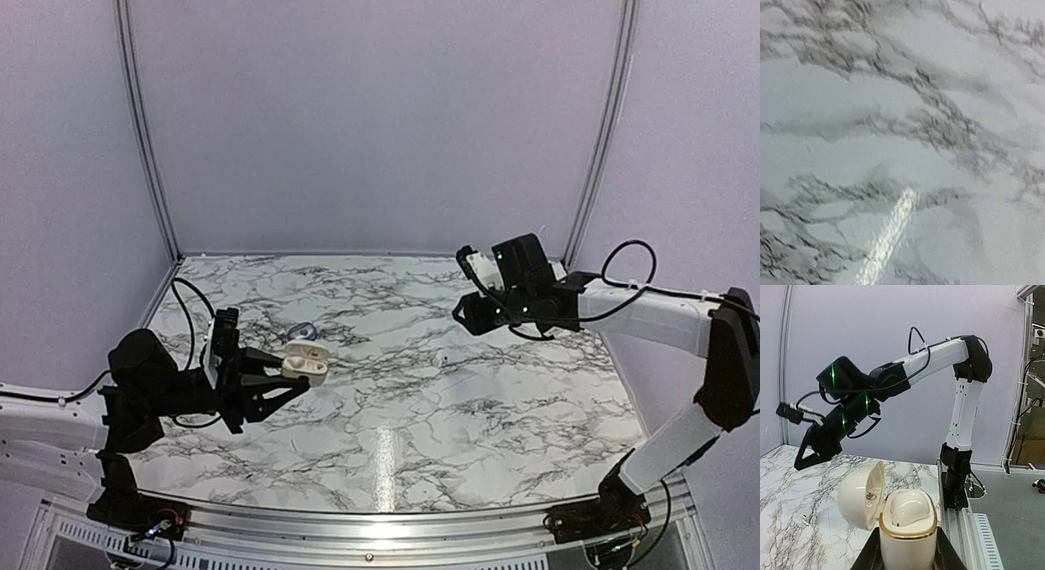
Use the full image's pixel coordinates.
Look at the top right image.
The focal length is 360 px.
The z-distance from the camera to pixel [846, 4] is 32.7 centimeters.
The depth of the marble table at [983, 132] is 27.7 centimeters.
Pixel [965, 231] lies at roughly 24.2 centimeters from the camera.
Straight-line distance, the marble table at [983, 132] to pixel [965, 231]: 7.9 centimeters.
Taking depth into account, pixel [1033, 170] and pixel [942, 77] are 10.4 centimeters apart.
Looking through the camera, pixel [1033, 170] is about 26.7 centimeters away.
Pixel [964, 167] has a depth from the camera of 26.3 centimeters.
